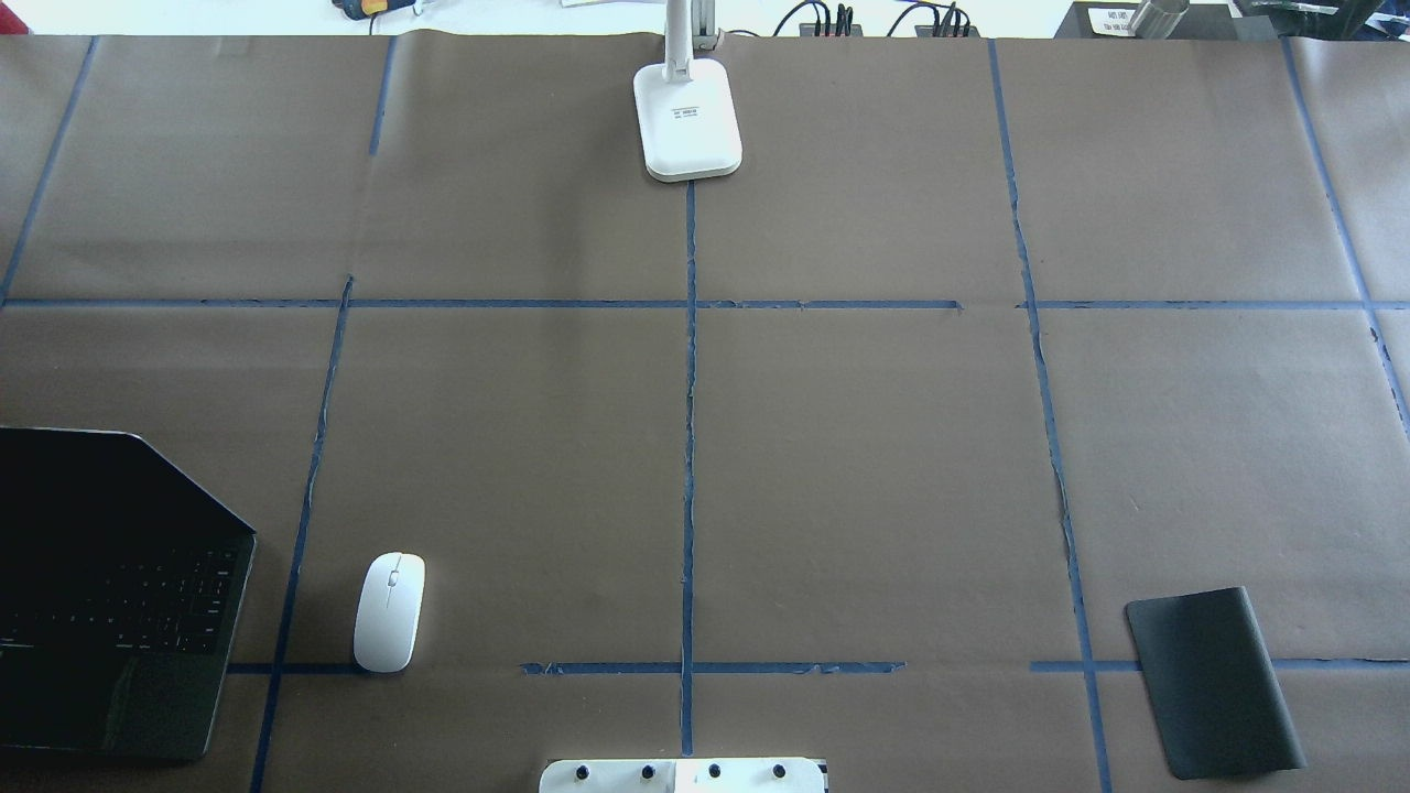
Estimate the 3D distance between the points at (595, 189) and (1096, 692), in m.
0.787
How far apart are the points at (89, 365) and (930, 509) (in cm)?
95.0
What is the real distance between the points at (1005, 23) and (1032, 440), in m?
0.733
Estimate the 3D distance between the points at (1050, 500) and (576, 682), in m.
0.530
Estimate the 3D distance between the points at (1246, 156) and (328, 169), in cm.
117.2
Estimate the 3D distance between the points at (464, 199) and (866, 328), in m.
0.516
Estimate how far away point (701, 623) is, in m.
0.771
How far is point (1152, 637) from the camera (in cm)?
77.1
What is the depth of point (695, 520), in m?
0.811
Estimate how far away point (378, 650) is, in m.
0.742
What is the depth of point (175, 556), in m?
0.785
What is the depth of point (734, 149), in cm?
96.1
